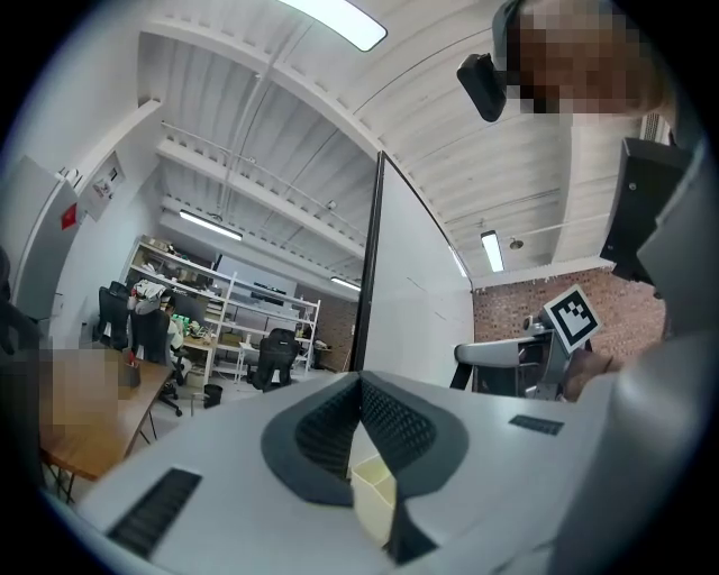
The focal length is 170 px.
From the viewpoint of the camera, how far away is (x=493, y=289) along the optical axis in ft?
10.880

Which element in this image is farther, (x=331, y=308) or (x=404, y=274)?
(x=331, y=308)

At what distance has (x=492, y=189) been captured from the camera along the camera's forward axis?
5.662ft

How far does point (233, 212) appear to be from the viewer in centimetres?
280.1

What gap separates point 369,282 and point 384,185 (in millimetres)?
301

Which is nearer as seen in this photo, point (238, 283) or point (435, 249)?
point (435, 249)

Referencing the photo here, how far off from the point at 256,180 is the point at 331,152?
4.256ft

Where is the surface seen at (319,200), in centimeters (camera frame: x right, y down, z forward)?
(-64.4, -132.5, 242.7)

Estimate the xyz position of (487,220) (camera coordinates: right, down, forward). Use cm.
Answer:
(202.3, -105.1, 226.8)

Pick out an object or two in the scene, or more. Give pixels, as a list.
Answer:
- whiteboard box (376, 494)

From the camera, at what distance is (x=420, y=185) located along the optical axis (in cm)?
197.0

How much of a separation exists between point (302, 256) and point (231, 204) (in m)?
2.207

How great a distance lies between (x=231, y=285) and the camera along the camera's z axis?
2.971 m

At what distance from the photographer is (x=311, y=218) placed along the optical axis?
275.4cm

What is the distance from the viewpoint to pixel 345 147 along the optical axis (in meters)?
1.592

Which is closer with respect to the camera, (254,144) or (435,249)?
(435,249)

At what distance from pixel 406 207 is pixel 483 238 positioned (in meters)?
2.194

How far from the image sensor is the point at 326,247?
12.777 feet
